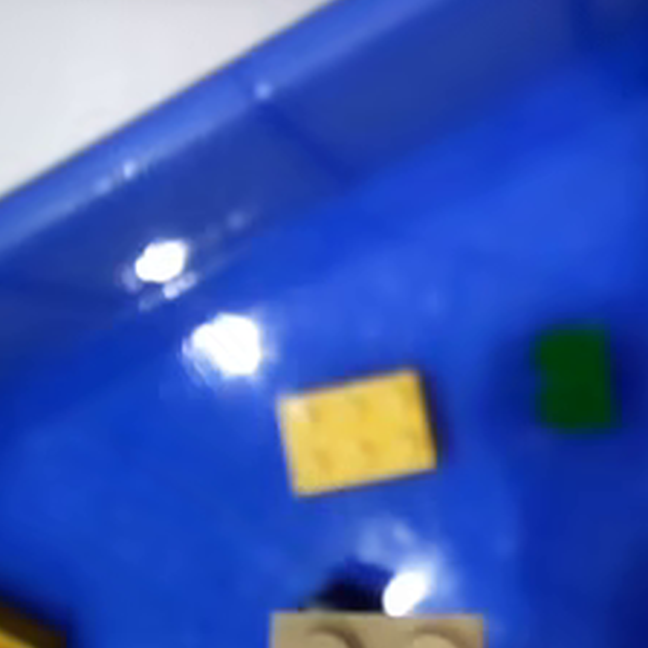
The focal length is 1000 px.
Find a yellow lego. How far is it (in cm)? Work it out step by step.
Pixel: (351, 435)
Opposite edges: (283, 450), (427, 417)
Size in pixels = sqrt((427 - 283)^2 + (450 - 417)^2) = 148 px
Real size ≈ 2.5 cm
Depth = focal length * real size / size in pixels = 1000 * 2.5 / 148 = 16.9 cm
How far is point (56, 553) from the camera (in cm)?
18.6
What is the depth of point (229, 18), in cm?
19.4
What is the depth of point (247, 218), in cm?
16.7
